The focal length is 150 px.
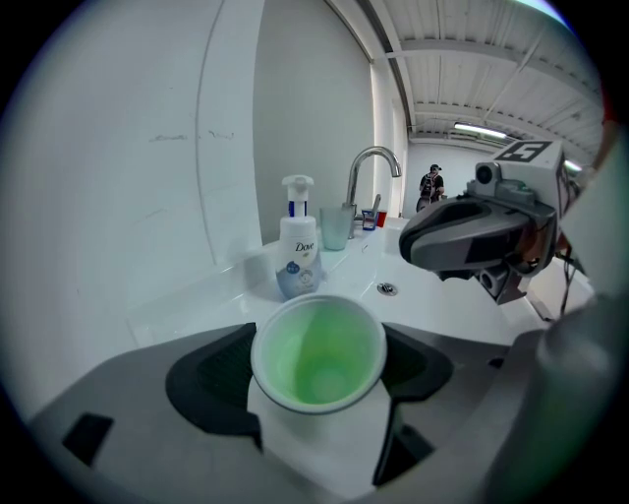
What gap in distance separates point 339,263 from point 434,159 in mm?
4923

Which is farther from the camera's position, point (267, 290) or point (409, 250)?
point (267, 290)

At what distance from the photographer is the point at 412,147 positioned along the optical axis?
10.510 feet

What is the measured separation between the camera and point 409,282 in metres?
0.448

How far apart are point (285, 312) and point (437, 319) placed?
40.2 centimetres

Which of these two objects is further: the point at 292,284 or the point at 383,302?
the point at 383,302

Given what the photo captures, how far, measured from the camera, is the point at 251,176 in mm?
227

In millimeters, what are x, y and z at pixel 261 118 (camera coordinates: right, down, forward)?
(-158, -403, 346)

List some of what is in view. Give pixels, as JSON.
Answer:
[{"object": "cup", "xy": [318, 354]}]

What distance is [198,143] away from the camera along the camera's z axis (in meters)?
0.145

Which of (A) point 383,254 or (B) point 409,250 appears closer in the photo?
(B) point 409,250

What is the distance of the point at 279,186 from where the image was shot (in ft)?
1.552

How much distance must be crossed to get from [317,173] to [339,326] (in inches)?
26.55

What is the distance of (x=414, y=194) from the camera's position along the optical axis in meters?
3.621

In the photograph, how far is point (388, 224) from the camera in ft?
2.283

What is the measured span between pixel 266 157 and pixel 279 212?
18.2cm

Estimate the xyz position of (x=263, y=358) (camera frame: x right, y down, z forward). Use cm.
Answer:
(-3.2, 6.7, 7.9)

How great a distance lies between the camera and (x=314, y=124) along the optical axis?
534 mm
